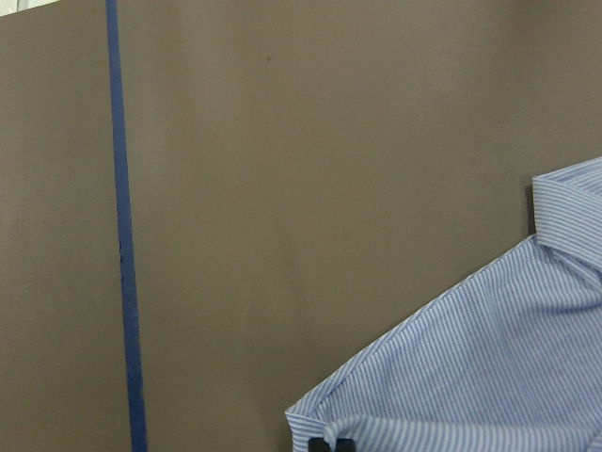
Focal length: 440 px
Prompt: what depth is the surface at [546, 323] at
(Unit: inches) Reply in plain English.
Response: The surface at [546, 323] has a depth from the camera of 9.6 inches.

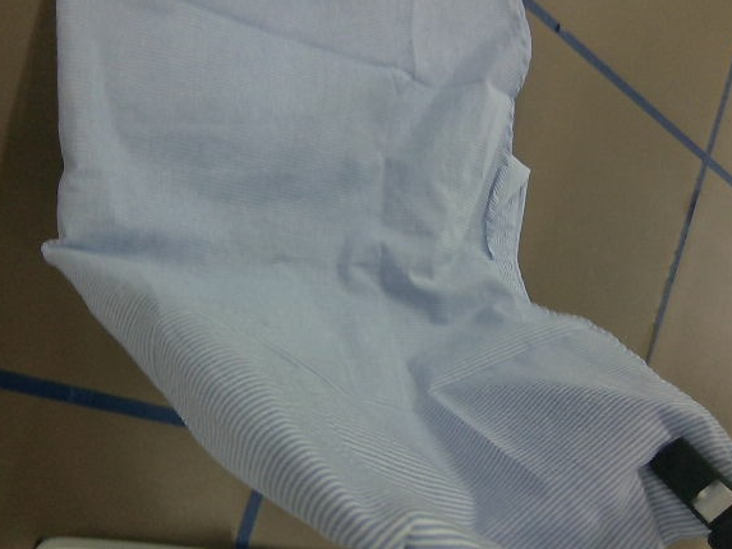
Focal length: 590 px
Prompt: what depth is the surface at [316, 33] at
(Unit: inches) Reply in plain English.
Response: The surface at [316, 33] has a depth from the camera of 15.3 inches.

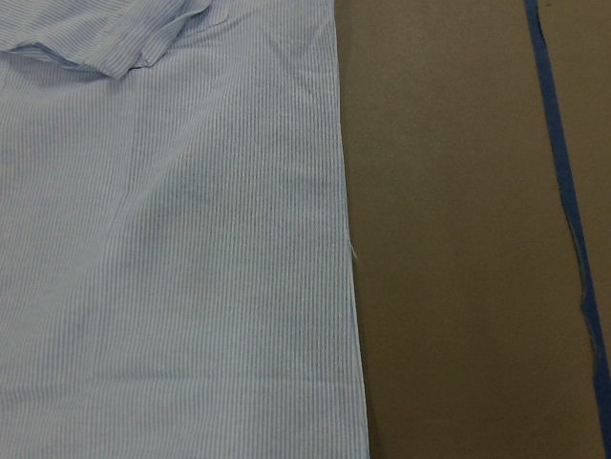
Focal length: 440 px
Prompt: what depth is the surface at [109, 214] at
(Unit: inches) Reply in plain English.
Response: The surface at [109, 214] has a depth from the camera of 11.3 inches.

